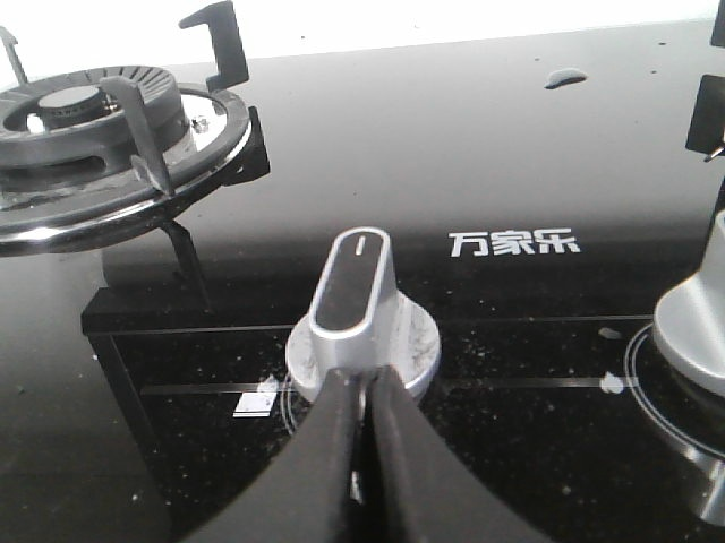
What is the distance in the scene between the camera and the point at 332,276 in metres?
0.143

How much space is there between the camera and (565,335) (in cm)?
17.3

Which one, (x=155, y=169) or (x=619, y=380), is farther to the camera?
(x=155, y=169)

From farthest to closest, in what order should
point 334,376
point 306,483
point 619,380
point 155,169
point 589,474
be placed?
point 155,169, point 619,380, point 589,474, point 334,376, point 306,483

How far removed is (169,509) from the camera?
0.141 meters

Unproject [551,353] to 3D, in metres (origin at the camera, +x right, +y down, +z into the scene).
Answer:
(0.056, 0.031, 0.168)

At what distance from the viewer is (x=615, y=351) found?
0.544 ft

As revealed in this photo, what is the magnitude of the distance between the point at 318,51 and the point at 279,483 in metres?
0.508

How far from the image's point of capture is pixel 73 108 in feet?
0.992

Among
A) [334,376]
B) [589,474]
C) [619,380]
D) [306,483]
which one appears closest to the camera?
[306,483]

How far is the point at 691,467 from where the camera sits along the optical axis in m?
0.134

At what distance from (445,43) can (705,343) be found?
1.184 ft

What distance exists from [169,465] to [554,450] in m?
0.101

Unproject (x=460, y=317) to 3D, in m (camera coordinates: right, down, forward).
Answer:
(0.032, 0.023, 0.185)

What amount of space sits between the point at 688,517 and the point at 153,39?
0.559 meters

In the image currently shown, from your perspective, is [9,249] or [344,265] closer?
[344,265]

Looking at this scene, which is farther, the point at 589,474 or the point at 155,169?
the point at 155,169

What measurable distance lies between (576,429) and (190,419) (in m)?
0.107

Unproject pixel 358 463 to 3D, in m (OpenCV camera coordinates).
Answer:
(-0.001, 0.033, 0.086)

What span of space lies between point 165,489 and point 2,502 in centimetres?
4.4

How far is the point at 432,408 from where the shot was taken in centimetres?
15.6

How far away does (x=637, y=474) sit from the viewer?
134 mm

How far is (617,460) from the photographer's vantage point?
0.452ft
